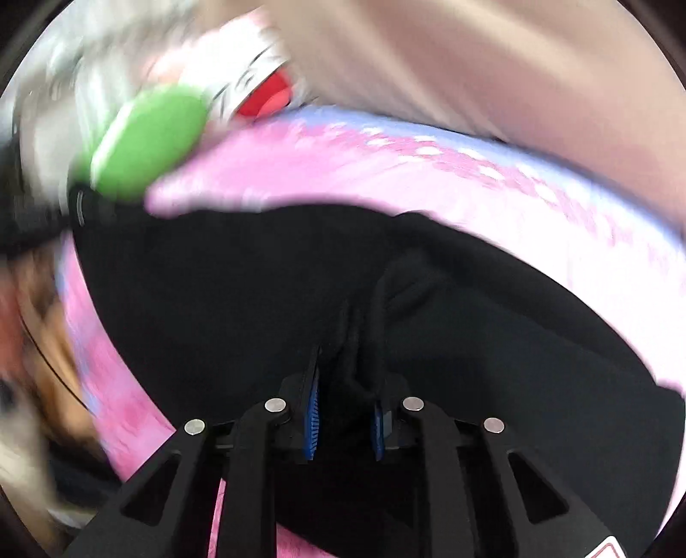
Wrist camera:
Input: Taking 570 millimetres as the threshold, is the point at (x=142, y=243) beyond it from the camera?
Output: no
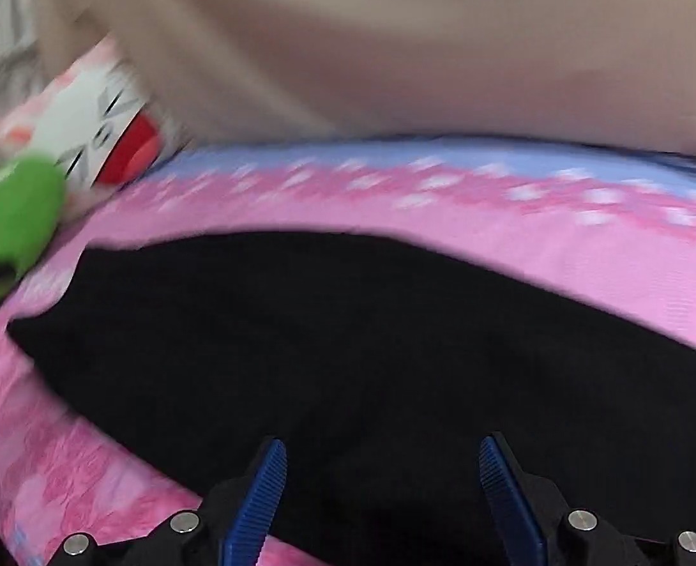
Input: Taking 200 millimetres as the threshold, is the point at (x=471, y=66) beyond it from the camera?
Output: yes
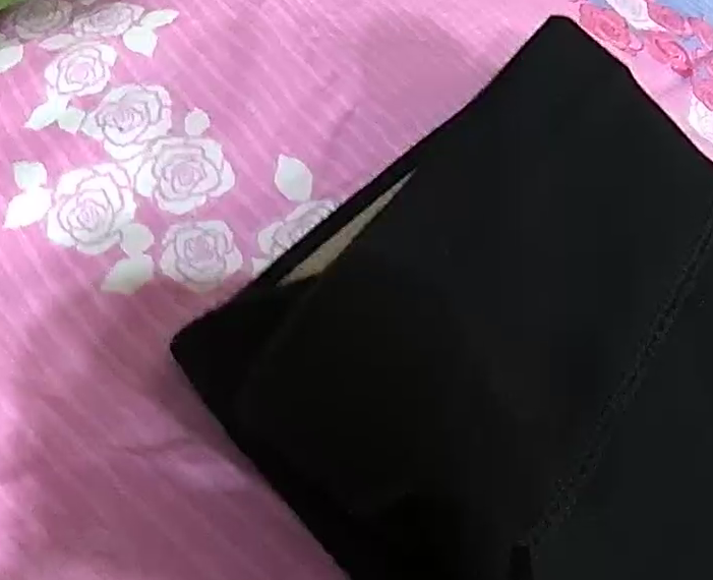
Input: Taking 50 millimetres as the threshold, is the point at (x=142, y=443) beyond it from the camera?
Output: yes
